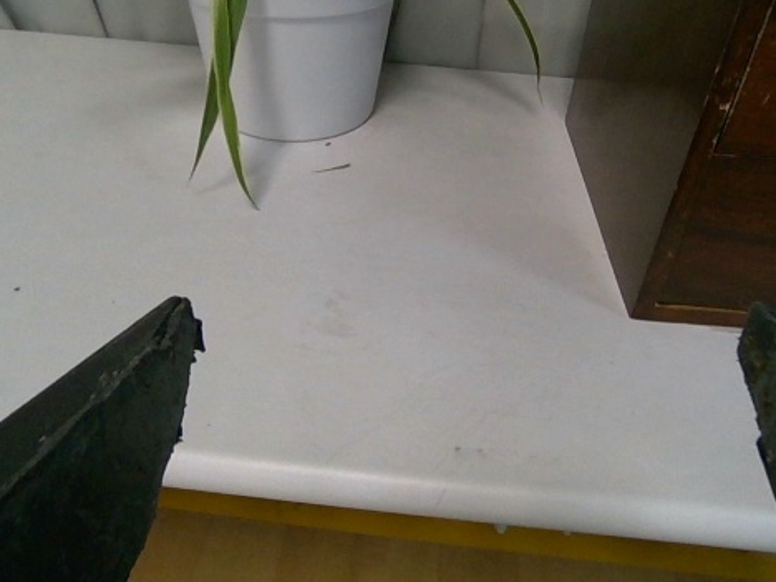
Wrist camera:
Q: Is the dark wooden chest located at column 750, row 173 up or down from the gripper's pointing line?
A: Down
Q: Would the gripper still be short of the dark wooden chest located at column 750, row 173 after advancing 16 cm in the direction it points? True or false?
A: True
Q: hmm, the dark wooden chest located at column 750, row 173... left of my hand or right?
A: Right
